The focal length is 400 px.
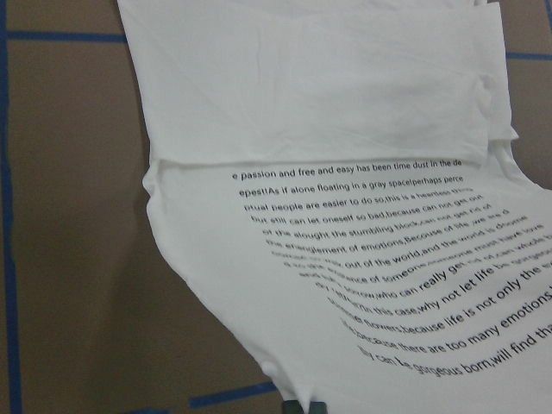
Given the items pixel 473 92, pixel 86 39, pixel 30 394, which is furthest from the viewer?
pixel 473 92

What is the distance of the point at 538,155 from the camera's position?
553mm

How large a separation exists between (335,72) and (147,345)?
367mm

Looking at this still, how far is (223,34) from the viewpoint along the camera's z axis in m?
0.44

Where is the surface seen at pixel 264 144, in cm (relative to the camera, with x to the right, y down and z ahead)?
(-1.3, -7.1, 43.6)

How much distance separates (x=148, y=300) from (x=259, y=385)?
143 mm

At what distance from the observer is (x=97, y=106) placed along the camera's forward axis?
1.346ft

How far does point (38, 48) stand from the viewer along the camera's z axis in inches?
15.75

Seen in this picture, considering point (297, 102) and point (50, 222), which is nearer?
point (50, 222)

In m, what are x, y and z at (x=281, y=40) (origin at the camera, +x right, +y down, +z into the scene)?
(0.006, -0.193, 0.458)

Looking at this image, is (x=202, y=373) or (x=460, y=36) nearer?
(x=202, y=373)

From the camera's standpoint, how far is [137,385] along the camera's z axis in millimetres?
386

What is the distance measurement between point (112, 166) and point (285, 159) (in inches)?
7.10

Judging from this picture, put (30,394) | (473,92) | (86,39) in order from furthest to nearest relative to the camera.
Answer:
(473,92) → (86,39) → (30,394)

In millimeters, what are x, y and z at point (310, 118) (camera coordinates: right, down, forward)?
(40, -108, 477)

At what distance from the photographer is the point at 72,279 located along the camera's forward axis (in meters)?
0.38

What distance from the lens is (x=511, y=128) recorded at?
54.1 cm

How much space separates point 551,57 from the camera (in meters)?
0.59

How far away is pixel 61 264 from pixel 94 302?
0.156ft

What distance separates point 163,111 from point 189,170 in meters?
0.07

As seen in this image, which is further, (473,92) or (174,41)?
(473,92)

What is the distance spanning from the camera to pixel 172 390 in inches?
15.47
